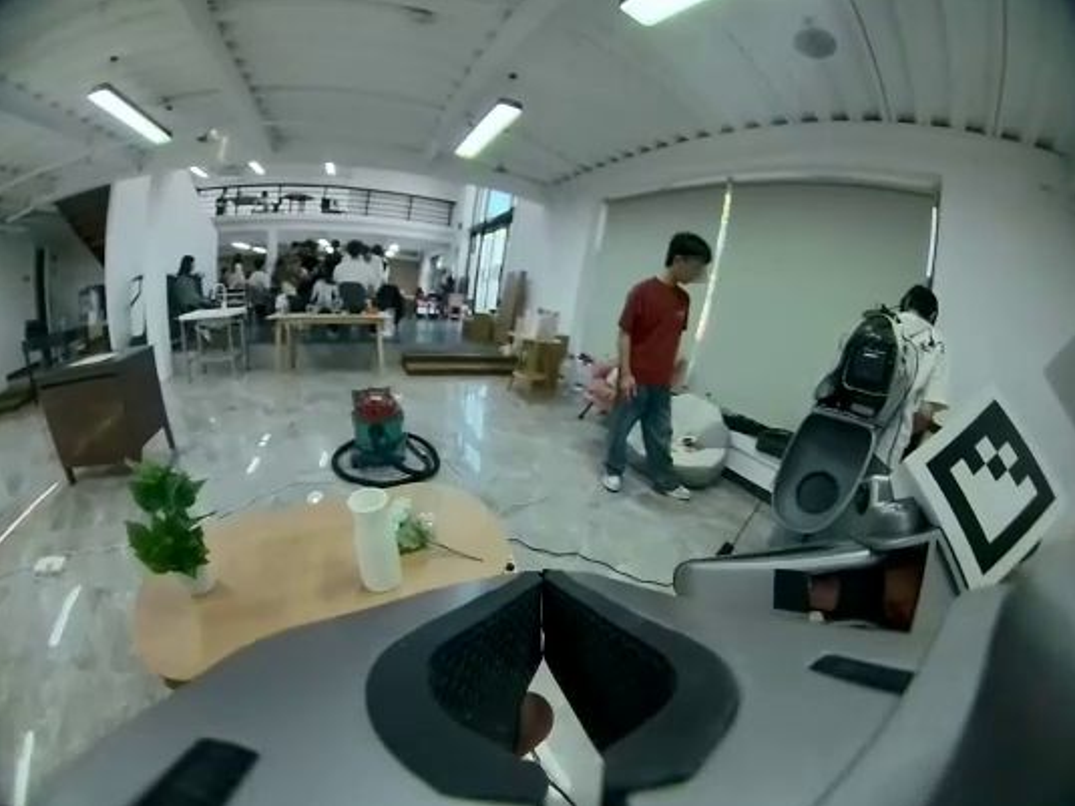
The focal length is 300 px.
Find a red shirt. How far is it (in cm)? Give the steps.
Location: (654, 318)
Edge pixels: (636, 380), (665, 281)
Span in the image = sqrt((665 - 636)**2 + (380 - 281)**2) = 103 px
Physical span ~ 59.5 cm
Distance = focal length * physical span / span in the image = 300 * 59.5 / 103 = 173.3 cm
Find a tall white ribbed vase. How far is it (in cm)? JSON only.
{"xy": [368, 503], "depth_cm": 56.2}
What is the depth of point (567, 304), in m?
3.984
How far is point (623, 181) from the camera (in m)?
2.936
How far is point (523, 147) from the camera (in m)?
2.881
